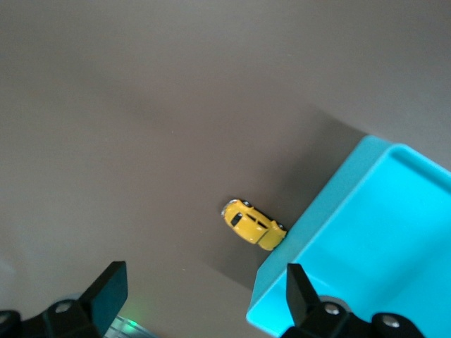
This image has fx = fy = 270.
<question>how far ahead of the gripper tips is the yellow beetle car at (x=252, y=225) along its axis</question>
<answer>About 26.5 centimeters.</answer>
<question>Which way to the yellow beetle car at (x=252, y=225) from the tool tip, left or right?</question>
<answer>Right.</answer>
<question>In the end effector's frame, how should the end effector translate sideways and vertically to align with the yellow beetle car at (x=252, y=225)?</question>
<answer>Right by 5.4 centimeters / down by 6.0 centimeters.</answer>
